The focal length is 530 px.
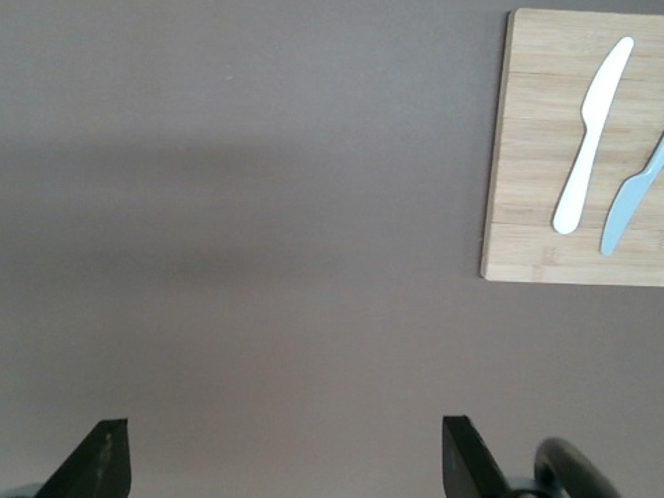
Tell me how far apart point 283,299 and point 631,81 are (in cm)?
36.5

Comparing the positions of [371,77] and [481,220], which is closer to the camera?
[371,77]

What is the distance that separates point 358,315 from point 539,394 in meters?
0.204

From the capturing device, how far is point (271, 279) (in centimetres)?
49.9

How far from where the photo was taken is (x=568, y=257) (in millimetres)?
497

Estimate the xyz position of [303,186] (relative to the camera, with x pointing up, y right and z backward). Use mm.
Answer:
(57, -26, -479)

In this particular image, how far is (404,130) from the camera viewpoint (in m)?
0.471

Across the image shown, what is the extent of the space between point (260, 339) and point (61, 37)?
0.319 meters

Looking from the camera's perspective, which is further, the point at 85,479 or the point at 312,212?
the point at 312,212

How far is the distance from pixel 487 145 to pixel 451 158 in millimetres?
34

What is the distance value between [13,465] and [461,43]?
59.2cm

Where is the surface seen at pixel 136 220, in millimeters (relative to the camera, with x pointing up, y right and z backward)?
(26, -178, -479)

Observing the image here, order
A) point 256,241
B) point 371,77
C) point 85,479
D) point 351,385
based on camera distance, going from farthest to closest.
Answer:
point 351,385 > point 256,241 > point 371,77 > point 85,479

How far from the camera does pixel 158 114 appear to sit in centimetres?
45.7

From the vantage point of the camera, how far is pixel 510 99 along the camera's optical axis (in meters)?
0.460

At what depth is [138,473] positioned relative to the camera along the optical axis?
0.541 m

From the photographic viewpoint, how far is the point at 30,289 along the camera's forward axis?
1.605ft

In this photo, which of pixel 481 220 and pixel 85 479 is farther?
pixel 481 220

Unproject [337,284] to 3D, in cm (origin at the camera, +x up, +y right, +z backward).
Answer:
(-3.3, 0.5, -50.3)

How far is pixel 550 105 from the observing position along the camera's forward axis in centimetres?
46.3

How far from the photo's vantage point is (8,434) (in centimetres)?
52.3

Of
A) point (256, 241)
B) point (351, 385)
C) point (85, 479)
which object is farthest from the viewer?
point (351, 385)

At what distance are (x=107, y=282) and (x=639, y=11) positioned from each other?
0.533 m
